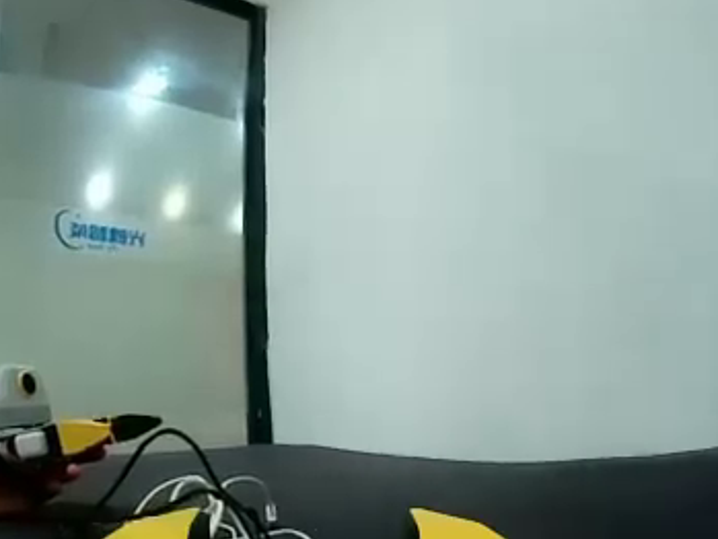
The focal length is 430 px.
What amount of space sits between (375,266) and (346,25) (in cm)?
70.7

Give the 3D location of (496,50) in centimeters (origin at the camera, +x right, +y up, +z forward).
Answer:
(27.0, 42.1, 73.0)

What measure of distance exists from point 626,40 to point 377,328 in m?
0.723

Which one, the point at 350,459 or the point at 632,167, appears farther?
the point at 350,459

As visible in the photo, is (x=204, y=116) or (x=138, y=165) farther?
(x=204, y=116)

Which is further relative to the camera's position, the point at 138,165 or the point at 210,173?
the point at 210,173

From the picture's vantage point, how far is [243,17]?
1478 millimetres

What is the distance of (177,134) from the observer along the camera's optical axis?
116.8cm

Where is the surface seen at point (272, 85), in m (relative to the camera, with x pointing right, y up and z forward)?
(-0.273, 0.624, 1.351)

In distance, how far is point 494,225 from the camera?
707 millimetres

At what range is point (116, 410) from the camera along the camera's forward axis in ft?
2.889

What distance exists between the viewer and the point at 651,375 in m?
0.481

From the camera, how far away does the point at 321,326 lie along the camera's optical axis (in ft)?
3.289

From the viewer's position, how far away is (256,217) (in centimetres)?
125.7

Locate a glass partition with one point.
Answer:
(5,235)

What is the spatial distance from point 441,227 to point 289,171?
570 mm

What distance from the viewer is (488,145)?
0.731 meters

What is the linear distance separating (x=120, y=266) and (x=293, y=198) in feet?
1.605
